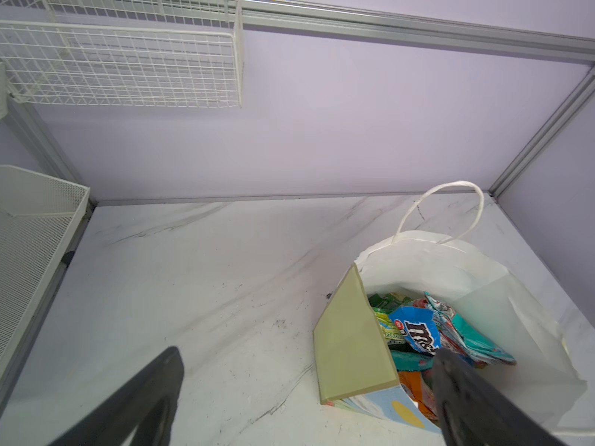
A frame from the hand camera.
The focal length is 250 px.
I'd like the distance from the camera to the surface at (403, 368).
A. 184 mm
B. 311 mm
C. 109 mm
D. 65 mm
B
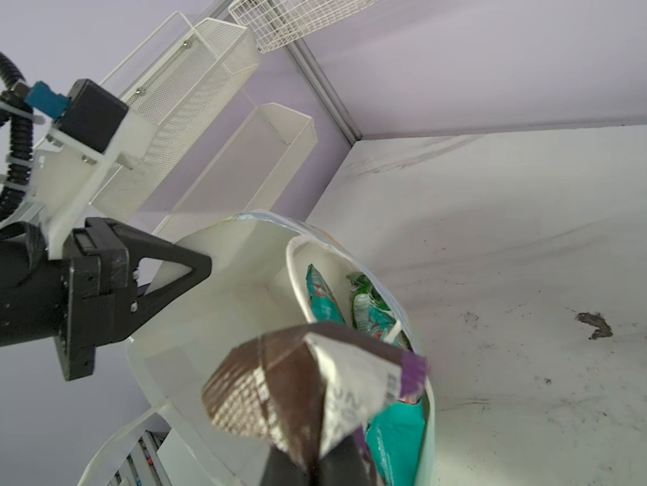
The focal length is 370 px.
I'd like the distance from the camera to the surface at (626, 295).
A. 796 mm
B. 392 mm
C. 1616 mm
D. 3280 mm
B
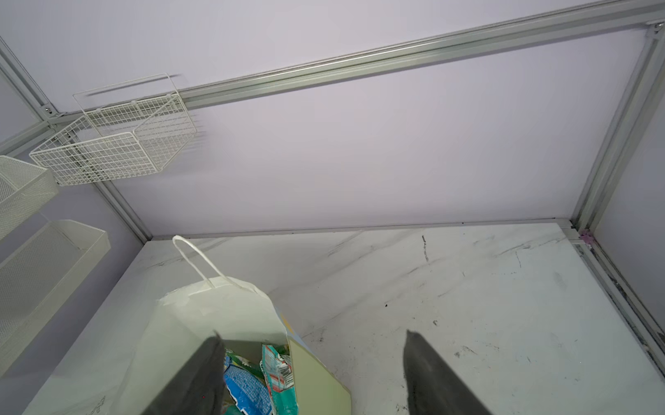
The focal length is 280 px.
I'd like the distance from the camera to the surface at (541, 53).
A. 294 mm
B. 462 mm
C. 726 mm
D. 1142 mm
B
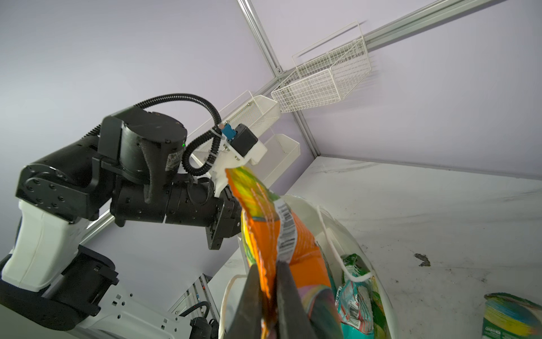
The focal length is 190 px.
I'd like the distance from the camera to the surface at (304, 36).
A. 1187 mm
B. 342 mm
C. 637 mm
C
